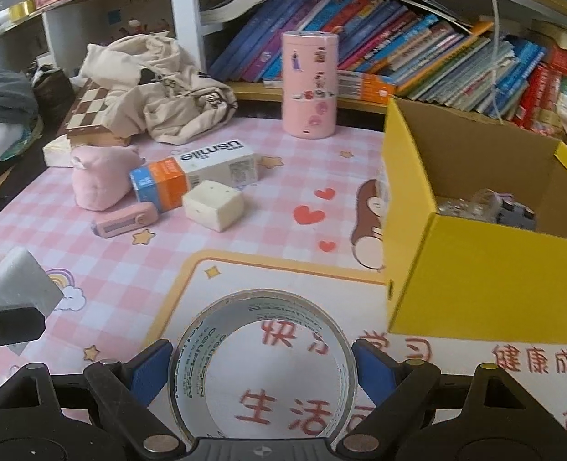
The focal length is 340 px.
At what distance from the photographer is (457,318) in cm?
23.1

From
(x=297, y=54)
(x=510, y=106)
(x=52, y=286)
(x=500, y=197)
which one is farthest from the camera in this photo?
(x=510, y=106)

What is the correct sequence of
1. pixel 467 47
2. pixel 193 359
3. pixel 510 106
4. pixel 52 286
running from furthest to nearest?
pixel 510 106, pixel 467 47, pixel 52 286, pixel 193 359

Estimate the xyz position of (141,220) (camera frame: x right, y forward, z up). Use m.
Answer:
(-0.152, 0.346, 0.013)

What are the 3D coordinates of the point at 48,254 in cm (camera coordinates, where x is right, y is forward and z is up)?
(-26.9, 32.4, -2.2)

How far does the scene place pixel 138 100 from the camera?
48.5cm

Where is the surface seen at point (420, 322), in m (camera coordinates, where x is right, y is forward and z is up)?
(0.107, 0.241, -0.068)

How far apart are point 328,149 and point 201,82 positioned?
24.6cm

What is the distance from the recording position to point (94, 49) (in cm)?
45.5

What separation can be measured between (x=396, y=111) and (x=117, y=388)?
321 mm

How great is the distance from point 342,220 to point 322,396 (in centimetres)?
19.7

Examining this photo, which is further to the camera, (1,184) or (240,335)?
(1,184)

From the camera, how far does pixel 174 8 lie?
47.8cm

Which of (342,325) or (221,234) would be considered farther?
(221,234)

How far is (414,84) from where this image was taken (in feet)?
1.843

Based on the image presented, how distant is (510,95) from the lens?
20.36 inches

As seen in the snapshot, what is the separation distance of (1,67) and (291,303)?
4.075 feet

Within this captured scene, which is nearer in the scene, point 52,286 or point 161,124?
point 52,286

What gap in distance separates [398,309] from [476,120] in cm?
24.9

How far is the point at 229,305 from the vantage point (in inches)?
5.41

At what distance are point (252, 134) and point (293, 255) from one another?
281 millimetres

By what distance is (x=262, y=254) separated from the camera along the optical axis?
12.72 inches

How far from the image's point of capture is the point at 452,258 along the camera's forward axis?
0.195 meters
